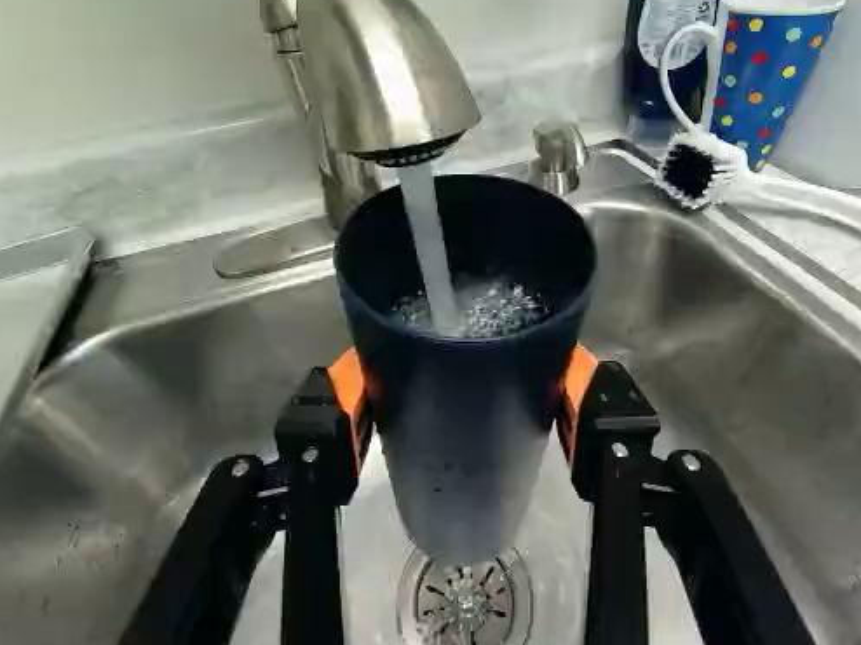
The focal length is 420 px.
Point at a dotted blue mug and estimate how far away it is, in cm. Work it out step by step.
Pixel: (767, 37)
Edge pixels: (685, 26), (803, 85)
Span in the image = √((803 - 685)² + (85 - 26)²) = 132 px
Physical span ≈ 10.8 cm
Distance = focal length · physical span / span in the image = 420 · 10.8 / 132 = 34.4 cm
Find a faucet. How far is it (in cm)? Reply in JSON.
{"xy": [377, 84], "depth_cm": 12.8}
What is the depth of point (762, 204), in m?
0.356
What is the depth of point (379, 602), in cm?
31.4
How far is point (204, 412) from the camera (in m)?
0.371
